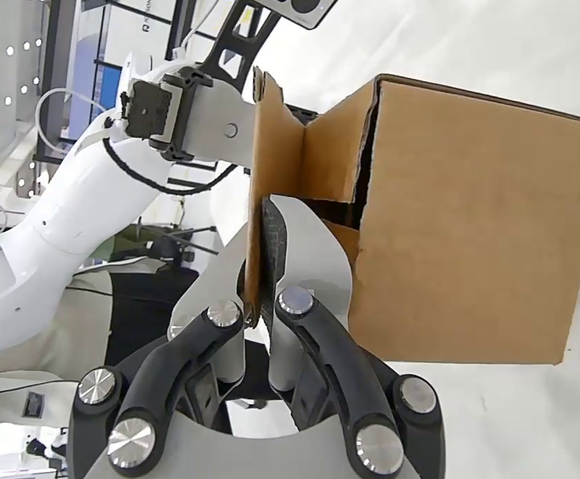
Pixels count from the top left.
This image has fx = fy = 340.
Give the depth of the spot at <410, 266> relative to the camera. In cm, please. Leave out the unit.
10.9
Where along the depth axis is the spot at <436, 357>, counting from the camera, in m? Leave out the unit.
0.116
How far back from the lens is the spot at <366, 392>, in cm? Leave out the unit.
6.8
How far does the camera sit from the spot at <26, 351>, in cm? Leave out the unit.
65.2
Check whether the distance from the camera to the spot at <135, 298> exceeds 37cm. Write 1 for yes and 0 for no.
1
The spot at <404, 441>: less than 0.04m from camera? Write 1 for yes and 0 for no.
0
